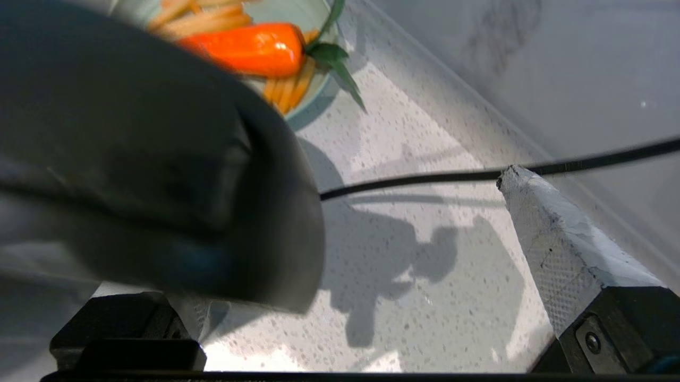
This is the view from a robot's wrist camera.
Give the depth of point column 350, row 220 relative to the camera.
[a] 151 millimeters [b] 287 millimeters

[b]

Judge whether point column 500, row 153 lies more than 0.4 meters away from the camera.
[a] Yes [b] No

[b]

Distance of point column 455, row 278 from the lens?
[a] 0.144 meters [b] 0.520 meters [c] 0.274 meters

[c]

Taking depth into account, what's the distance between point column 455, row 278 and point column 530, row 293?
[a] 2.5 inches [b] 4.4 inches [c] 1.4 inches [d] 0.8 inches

[a]

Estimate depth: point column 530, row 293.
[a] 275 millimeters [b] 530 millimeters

[a]

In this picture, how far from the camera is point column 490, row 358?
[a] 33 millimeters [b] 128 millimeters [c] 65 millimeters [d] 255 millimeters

[d]

